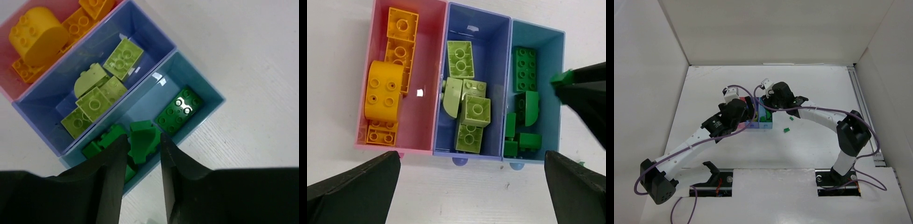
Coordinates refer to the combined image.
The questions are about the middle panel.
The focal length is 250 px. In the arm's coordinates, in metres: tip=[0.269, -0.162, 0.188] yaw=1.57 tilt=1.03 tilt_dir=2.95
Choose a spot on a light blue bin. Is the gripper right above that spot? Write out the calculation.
Light blue bin: pixel (553, 110)
Where the gripper would land: (444, 156)
Error right in the picture: about 0.138 m
Error up in the picture: about 0.055 m
Picture right, in the arm's axes = (cos(yaw), sin(yaw)) = (cos(1.57), sin(1.57)) = (0.001, 1.000)
Picture up, in the arm's axes = (-sin(yaw), cos(yaw)) = (-1.000, 0.001)
Move = error right * picture right + error up * picture up = 0.138 * (0.001, 1.000) + 0.055 * (-1.000, 0.001) = (-0.055, 0.138) m
Target = tip + move = (0.269, -0.162) + (-0.055, 0.138) = (0.214, -0.024) m
Length of the move = sqrt((-0.055)^2 + 0.138^2) = 0.149 m
Lined up (within 0.02 m)? 0.149 >= 0.02, so no
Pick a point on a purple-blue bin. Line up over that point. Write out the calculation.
Purple-blue bin: pixel (496, 57)
Where the gripper would land: (444, 156)
Error right in the picture: about 0.069 m
Error up in the picture: about 0.122 m
Picture right, in the arm's axes = (cos(yaw), sin(yaw)) = (cos(1.57), sin(1.57)) = (0.001, 1.000)
Picture up, in the arm's axes = (-sin(yaw), cos(yaw)) = (-1.000, 0.001)
Move = error right * picture right + error up * picture up = 0.069 * (0.001, 1.000) + 0.122 * (-1.000, 0.001) = (-0.122, 0.069) m
Target = tip + move = (0.269, -0.162) + (-0.122, 0.069) = (0.147, -0.093) m
Length of the move = sqrt((-0.122)^2 + 0.069^2) = 0.140 m
Lined up before the move (within 0.02 m)? 0.140 >= 0.02, so no
